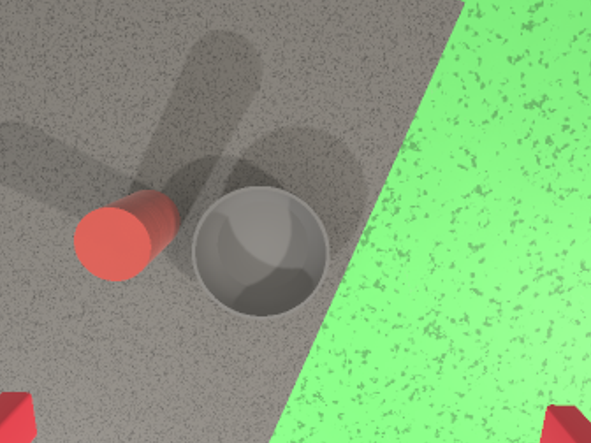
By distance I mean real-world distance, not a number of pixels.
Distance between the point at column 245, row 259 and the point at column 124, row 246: 10.9 centimeters
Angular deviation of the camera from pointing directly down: 11 deg
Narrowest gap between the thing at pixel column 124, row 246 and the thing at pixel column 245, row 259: 1.7 centimeters
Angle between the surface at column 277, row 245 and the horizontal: 0 deg
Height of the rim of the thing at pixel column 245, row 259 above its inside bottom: 2.8 centimeters
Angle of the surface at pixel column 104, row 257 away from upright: 90 deg
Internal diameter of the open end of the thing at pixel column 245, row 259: 9.6 centimeters
